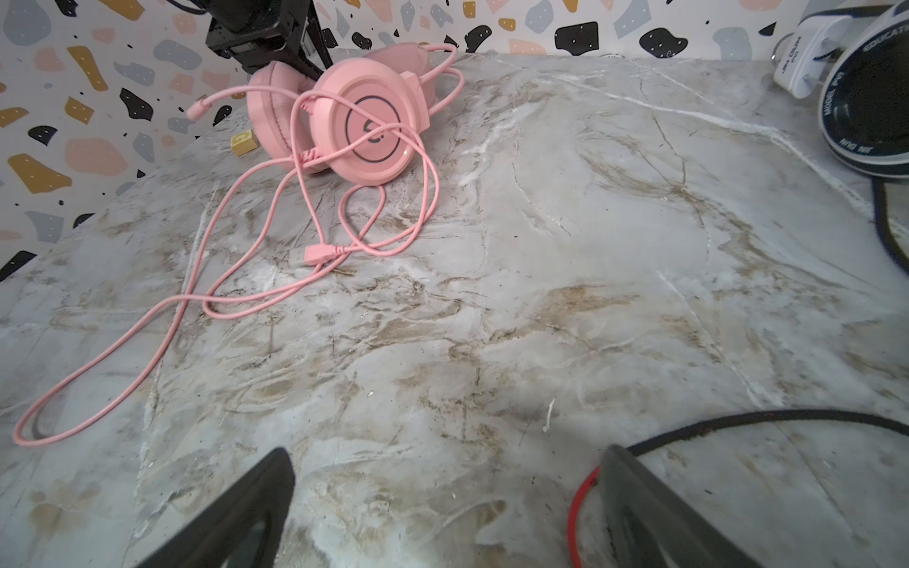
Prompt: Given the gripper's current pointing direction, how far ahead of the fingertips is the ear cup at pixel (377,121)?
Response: 25.2cm

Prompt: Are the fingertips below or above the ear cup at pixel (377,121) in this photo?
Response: Below

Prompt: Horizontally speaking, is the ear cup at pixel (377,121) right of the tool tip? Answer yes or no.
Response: No

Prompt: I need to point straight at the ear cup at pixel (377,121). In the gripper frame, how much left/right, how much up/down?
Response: 5.9cm to the left / 7.9cm up

